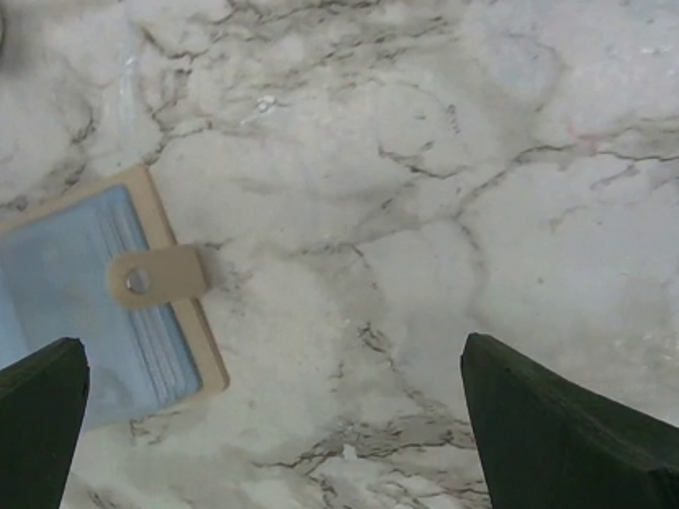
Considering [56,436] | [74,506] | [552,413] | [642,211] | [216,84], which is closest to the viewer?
[552,413]

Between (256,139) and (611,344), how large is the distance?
15.5 cm

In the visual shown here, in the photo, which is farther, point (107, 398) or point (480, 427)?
point (107, 398)

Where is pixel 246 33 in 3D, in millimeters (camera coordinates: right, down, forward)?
(-37, -87, 252)

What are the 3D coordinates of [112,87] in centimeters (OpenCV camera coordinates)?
(-9.7, -7.1, 26.9)

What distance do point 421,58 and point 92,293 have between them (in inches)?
6.59

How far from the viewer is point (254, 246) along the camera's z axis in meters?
0.27

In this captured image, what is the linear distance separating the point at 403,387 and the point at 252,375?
6.4cm

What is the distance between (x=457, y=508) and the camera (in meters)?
0.26

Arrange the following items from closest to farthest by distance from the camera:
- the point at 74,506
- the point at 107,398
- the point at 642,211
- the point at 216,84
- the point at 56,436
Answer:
the point at 56,436 → the point at 642,211 → the point at 216,84 → the point at 107,398 → the point at 74,506

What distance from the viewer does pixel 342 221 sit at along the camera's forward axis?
0.26m

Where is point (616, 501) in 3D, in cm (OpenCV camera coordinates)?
(3.3, 3.0, 7.9)

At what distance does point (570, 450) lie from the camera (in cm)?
9.1

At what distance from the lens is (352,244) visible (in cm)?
25.5

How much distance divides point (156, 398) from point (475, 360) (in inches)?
7.06

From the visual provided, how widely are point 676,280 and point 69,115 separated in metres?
0.25

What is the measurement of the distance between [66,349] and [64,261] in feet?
0.53

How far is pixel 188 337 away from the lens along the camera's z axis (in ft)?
0.90

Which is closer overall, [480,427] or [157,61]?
[480,427]

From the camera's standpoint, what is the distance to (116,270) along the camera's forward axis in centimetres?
22.8

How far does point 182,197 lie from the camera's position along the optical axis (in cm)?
26.9

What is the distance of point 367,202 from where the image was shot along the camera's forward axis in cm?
25.1

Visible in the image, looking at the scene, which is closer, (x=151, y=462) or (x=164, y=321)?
(x=164, y=321)
